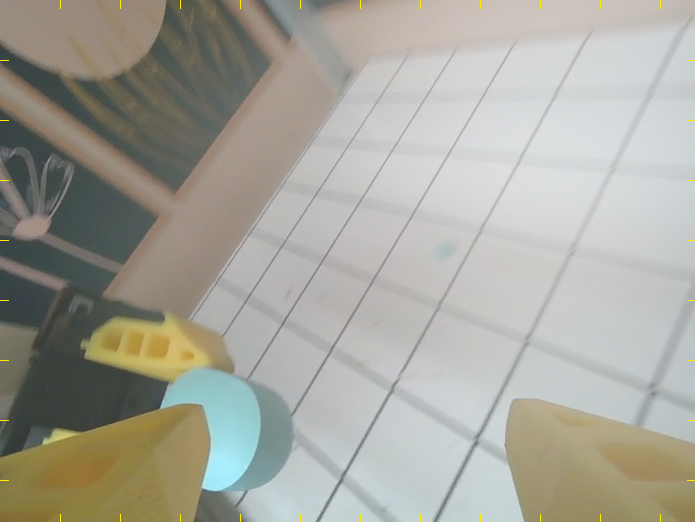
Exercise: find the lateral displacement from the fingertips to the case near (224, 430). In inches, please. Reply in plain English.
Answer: About 1.8 inches left, I think.
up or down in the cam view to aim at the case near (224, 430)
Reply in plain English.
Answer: Down from the camera's view.
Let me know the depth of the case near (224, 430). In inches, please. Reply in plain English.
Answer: Depth: 6.0 inches.
